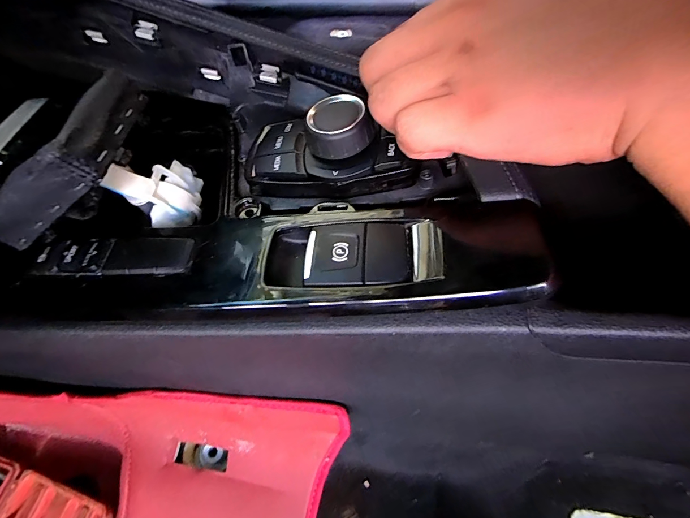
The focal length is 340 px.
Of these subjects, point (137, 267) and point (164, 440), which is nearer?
point (137, 267)

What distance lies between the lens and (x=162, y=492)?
0.309 m

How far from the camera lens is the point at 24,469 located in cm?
37.4

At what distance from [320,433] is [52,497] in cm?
31.1

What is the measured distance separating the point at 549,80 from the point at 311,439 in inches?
11.67

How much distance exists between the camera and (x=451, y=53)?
14.2 centimetres

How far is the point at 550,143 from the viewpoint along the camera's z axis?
0.134m

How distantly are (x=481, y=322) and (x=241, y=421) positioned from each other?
0.784 ft

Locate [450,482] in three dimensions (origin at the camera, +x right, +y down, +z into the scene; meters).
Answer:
(0.107, 0.226, 0.342)

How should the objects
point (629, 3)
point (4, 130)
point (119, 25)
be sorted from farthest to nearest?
point (119, 25), point (4, 130), point (629, 3)

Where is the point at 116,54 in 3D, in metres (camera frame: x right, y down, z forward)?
(-0.182, -0.163, 0.268)

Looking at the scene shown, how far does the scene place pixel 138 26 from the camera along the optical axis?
246 mm

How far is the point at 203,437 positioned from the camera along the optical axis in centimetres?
31.7

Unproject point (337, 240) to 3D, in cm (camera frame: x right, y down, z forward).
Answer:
(-0.4, -1.0, 17.7)

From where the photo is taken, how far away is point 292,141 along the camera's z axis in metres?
0.212

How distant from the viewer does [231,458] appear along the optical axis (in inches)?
12.16

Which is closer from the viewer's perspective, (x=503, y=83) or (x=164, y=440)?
(x=503, y=83)

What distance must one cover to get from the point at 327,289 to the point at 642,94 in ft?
0.455

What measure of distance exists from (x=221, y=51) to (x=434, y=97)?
0.180 meters

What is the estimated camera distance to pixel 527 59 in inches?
4.92

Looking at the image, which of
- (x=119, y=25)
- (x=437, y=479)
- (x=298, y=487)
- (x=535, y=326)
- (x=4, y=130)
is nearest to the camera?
(x=535, y=326)

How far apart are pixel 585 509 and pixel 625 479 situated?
47mm

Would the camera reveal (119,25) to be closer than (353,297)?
No
